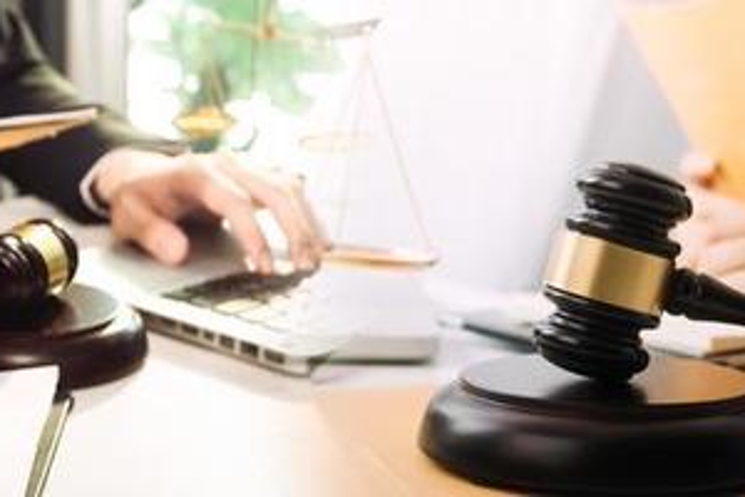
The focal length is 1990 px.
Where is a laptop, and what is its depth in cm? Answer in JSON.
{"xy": [271, 306], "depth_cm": 153.3}
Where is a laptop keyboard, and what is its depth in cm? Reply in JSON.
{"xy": [276, 304], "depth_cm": 154.0}
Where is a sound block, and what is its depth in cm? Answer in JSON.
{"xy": [31, 336], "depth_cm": 138.7}
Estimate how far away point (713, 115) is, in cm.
180.8
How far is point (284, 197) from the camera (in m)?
1.67
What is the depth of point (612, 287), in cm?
120.2
